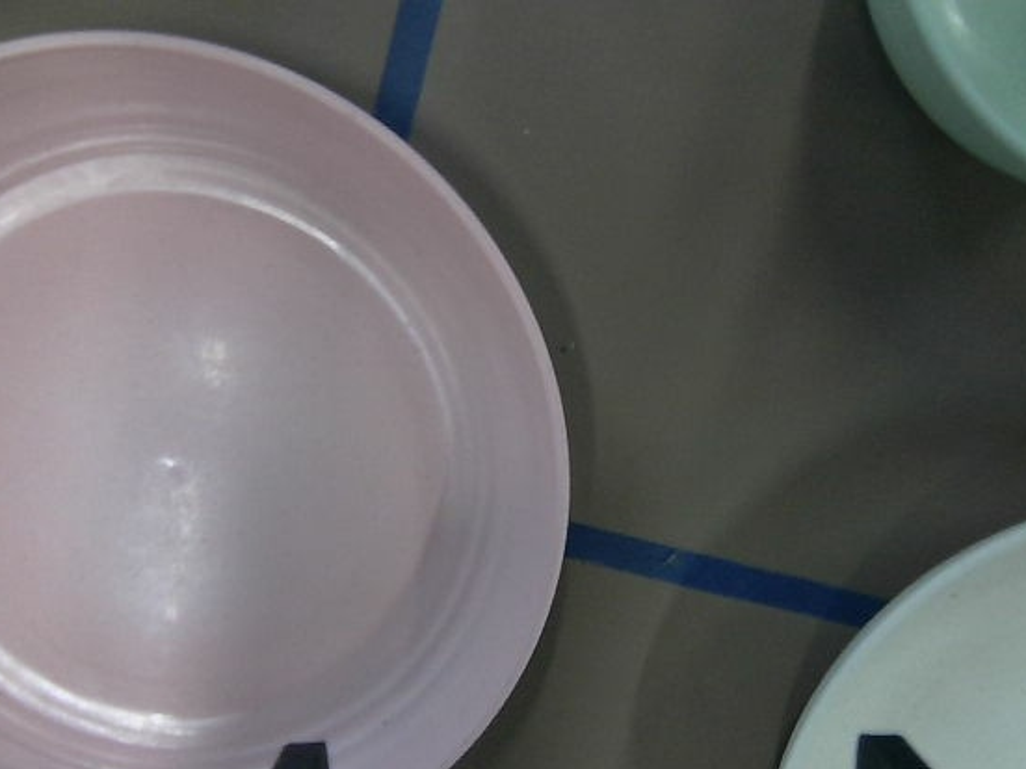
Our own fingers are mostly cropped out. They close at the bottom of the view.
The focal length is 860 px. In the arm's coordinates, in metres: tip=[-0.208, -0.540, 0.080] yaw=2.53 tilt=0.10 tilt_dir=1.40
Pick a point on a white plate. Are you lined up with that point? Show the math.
White plate: pixel (984, 667)
Going straight down, the gripper lands at: (552, 601)
Error right in the picture: about 0.119 m
Error up in the picture: about -0.019 m
Picture right, in the arm's axes = (cos(yaw), sin(yaw)) = (cos(2.53), sin(2.53)) = (-0.819, 0.574)
Picture up, in the arm's axes = (-sin(yaw), cos(yaw)) = (-0.574, -0.819)
Move = error right * picture right + error up * picture up = 0.119 * (-0.819, 0.574) + (-0.019) * (-0.574, -0.819) = (-0.087, 0.084) m
New position = tip + move = (-0.208, -0.540) + (-0.087, 0.084) = (-0.295, -0.456) m
Length of the move = sqrt((-0.087)^2 + 0.084^2) = 0.121 m
Lined up (within 0.02 m)? 0.121 >= 0.02, so no
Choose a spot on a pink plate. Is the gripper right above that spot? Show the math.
Pink plate: pixel (244, 463)
Going straight down, the gripper lands at: (552, 601)
Error right in the picture: about -0.080 m
Error up in the picture: about 0.041 m
Picture right, in the arm's axes = (cos(yaw), sin(yaw)) = (cos(2.53), sin(2.53)) = (-0.819, 0.574)
Picture up, in the arm's axes = (-sin(yaw), cos(yaw)) = (-0.574, -0.819)
Move = error right * picture right + error up * picture up = -0.080 * (-0.819, 0.574) + 0.041 * (-0.574, -0.819) = (0.042, -0.079) m
New position = tip + move = (-0.208, -0.540) + (0.042, -0.079) = (-0.166, -0.619) m
Length of the move = sqrt(0.042^2 + (-0.079)^2) = 0.089 m
Lined up (within 0.02 m)? 0.089 >= 0.02, so no
